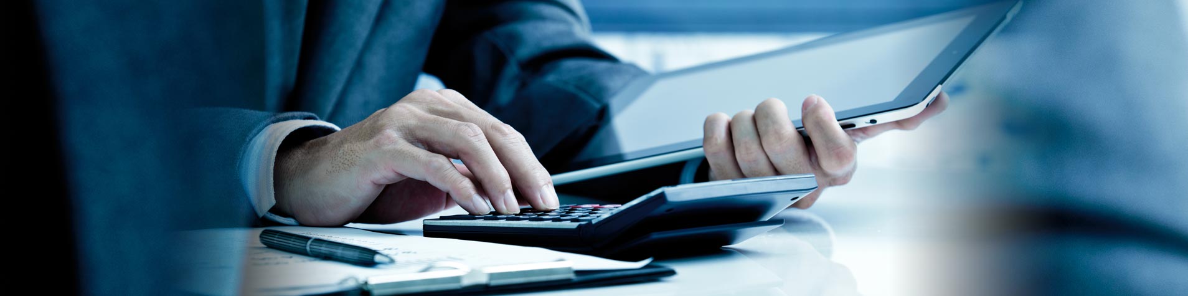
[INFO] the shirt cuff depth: 63 cm.
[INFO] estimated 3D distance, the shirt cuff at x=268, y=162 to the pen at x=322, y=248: 18 cm.
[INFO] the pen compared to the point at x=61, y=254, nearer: The point at x=61, y=254.
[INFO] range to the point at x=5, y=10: 26 cm.
